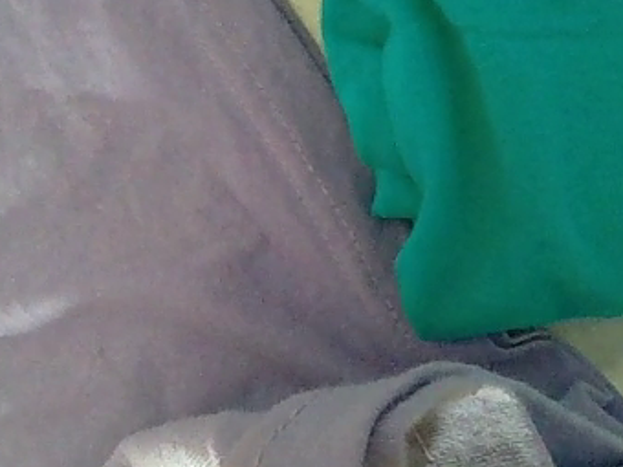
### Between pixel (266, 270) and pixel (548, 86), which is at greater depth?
Pixel (266, 270).

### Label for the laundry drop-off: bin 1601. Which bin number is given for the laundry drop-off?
The laundry should go to bin 1601.

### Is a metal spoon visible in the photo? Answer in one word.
No

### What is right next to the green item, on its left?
A purplish-grey garment

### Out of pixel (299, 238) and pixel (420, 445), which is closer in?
Pixel (420, 445).

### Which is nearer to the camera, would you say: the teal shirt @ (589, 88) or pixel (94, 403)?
The teal shirt @ (589, 88).

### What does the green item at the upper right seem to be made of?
Soft fabric

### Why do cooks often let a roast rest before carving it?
Resting helps the meat keep more of its juices when it is cut.

